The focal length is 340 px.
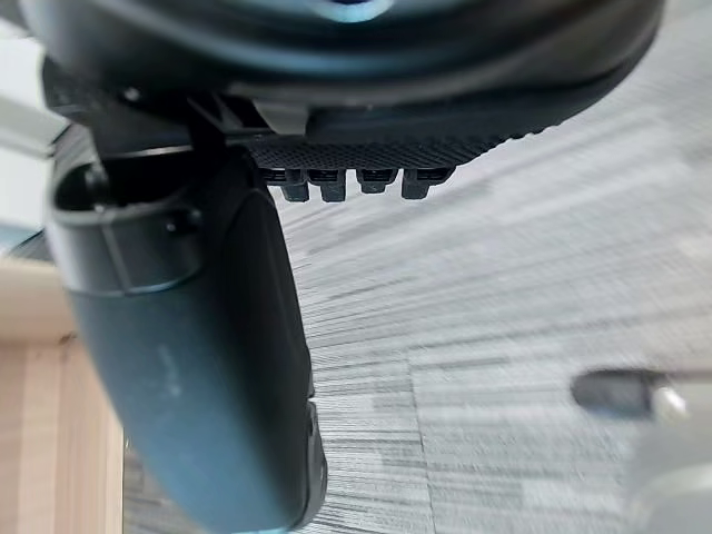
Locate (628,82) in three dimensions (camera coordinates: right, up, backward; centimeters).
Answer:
(43.6, 30.9, -54.5)

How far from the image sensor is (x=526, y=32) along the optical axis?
0.150 feet

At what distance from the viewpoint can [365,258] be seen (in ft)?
2.428

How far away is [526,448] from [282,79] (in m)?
0.625

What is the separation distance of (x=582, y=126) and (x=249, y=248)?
2.244 feet

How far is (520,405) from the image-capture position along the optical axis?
539 millimetres

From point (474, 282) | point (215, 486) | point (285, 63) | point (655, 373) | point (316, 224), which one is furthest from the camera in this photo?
point (316, 224)

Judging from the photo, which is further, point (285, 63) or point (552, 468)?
point (552, 468)

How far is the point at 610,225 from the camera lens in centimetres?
52.2

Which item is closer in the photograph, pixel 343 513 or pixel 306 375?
pixel 306 375

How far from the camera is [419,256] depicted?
2.206 feet

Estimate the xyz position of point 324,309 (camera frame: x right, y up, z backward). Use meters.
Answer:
(-0.088, -0.089, -0.778)

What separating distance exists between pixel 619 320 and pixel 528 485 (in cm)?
28.4

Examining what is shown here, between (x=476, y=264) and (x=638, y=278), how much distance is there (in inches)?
9.12

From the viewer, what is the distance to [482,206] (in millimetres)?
628

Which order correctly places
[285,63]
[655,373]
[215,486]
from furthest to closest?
[655,373], [215,486], [285,63]

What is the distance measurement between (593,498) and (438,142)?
61.7cm

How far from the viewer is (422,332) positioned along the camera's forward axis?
25.39 inches

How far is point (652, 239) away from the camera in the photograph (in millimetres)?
493

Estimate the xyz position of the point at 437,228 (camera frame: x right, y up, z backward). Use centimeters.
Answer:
(14.9, 8.5, -66.2)

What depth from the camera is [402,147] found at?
73 mm

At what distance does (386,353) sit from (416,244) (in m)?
0.228
